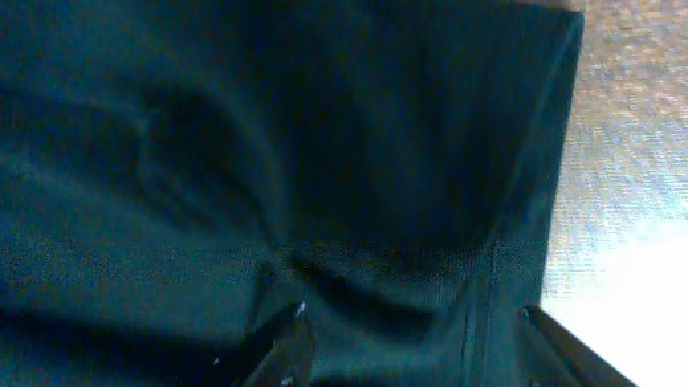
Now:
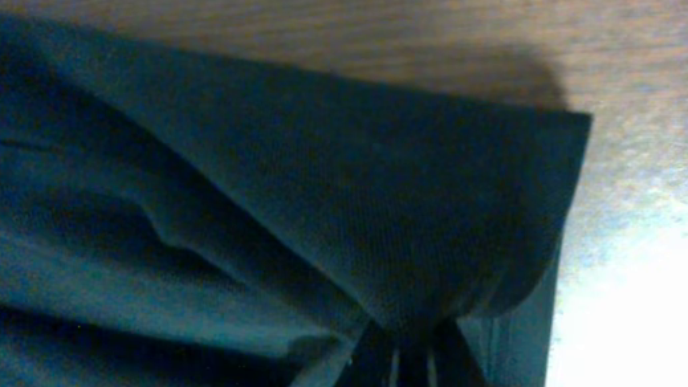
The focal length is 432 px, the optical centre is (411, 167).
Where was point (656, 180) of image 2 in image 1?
[662, 82]
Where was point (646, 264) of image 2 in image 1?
[650, 187]
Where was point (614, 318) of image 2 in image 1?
[612, 256]
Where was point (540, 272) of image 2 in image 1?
[522, 200]
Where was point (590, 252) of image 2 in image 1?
[583, 175]
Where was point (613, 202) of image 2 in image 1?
[609, 111]
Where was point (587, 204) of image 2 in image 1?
[579, 116]
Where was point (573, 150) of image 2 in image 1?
[560, 48]
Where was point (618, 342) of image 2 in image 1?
[618, 286]
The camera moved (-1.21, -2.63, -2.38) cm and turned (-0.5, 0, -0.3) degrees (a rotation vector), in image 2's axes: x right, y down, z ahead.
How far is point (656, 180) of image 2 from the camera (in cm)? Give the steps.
In image 1: (662, 82)
Lens distortion: small
With the camera's turn undone = (662, 82) rotated by (0.5, 0, 0.3) degrees = (663, 79)
Shift in y = 79 - 180 = -101 px
Pixels from centre = 79 - 167 = -88 px
Depth = (focal length * move down - pixels from centre * move ahead) / shift = (432 * (-2.63) - (-88) * (-2.38)) / (-101) = (-1136.16 - 209.44) / (-101) = -1345.6 / (-101) = 13.3 cm
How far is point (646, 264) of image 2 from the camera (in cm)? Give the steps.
In image 1: (650, 187)
Lens distortion: small
With the camera's turn undone = (650, 187) rotated by (0.5, 0, 0.3) degrees = (650, 184)
Shift in y = 184 - 264 = -80 px
Pixels from centre = 184 - 167 = 17 px
Depth = (focal length * move down - pixels from centre * move ahead) / shift = (432 * (-2.63) - 17 * (-2.38)) / (-80) = (-1136.16 - (-40.46)) / (-80) = -1095.7 / (-80) = 13.7 cm
